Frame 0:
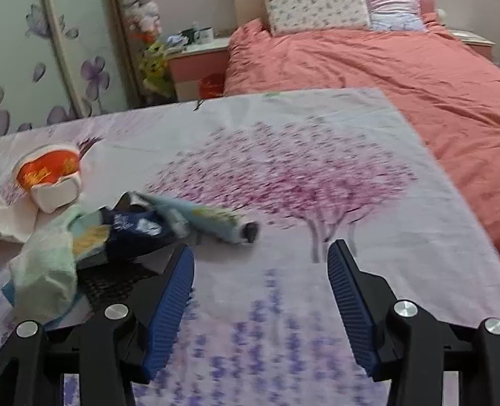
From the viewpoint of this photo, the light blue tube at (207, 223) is 23.9 centimeters away.
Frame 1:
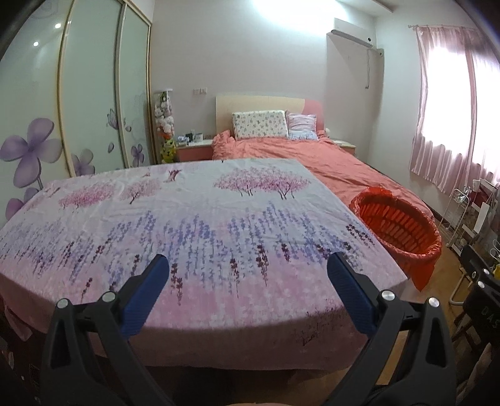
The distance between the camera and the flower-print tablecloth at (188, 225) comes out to 33.9 centimeters.
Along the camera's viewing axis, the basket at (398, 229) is 46.8 centimeters out.
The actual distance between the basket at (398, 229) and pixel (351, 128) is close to 277.9 centimeters.
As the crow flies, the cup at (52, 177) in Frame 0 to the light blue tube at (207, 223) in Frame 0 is 19.4 centimeters.
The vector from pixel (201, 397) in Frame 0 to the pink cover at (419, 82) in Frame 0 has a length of 131.2 centimeters.
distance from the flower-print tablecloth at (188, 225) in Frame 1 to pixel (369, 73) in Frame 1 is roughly 355.1 centimeters
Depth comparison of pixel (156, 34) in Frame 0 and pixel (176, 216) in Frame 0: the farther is pixel (156, 34) in Frame 0.
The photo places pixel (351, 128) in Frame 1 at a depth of 261.8 centimeters.
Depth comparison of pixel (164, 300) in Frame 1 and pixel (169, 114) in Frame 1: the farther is pixel (169, 114) in Frame 1.
